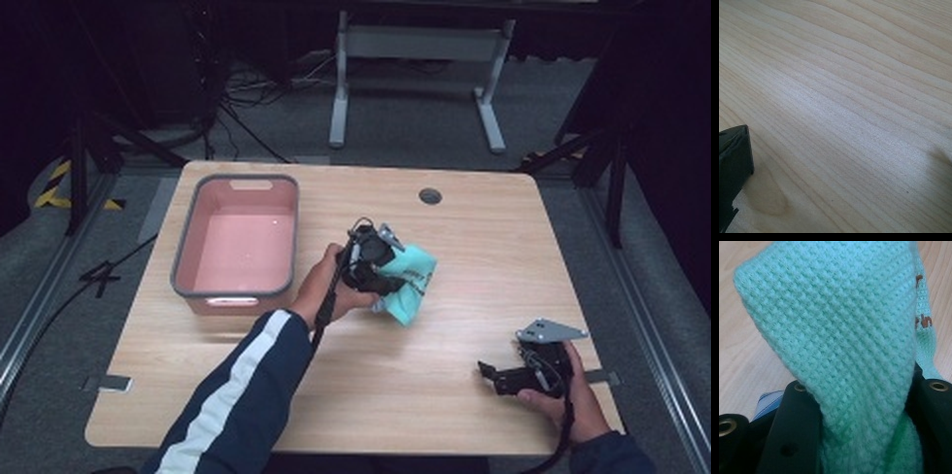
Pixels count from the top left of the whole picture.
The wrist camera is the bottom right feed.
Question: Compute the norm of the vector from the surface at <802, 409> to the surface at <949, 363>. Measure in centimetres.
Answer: 17.6 centimetres or so.

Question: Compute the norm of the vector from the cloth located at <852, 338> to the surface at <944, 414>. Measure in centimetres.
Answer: 3.7 centimetres or so.

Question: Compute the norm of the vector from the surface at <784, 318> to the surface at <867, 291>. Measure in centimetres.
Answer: 2.8 centimetres or so.

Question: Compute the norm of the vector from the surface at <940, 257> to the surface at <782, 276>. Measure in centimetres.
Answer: 24.6 centimetres or so.

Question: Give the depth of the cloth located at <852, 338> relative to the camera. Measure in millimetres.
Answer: Depth: 69 millimetres.

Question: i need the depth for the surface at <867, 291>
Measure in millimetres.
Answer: 67 millimetres.

